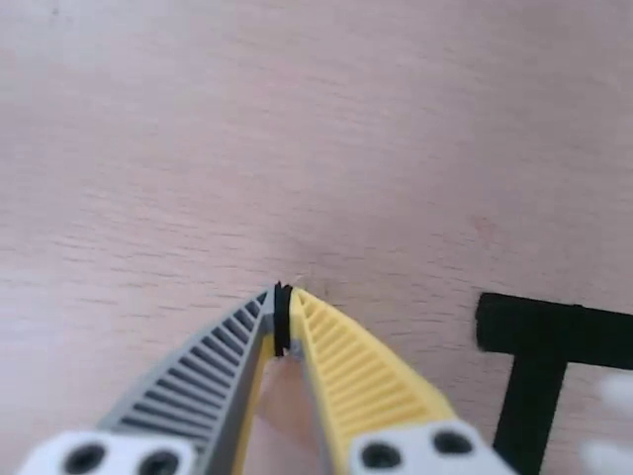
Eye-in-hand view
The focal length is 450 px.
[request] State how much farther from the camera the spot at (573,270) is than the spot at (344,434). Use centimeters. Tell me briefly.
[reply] Approximately 5.7cm.
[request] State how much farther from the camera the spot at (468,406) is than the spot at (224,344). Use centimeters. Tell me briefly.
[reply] Approximately 3.9cm.
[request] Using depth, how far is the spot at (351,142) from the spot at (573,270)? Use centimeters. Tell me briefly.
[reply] Just about 7.7cm.
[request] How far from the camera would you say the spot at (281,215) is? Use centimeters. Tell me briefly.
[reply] I'd estimate 12.7cm.
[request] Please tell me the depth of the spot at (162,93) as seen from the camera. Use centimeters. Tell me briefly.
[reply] 12.1cm from the camera.
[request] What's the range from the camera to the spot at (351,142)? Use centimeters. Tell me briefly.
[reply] The spot at (351,142) sits about 12.6cm away.
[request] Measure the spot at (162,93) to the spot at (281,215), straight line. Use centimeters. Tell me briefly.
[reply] Around 4.6cm.
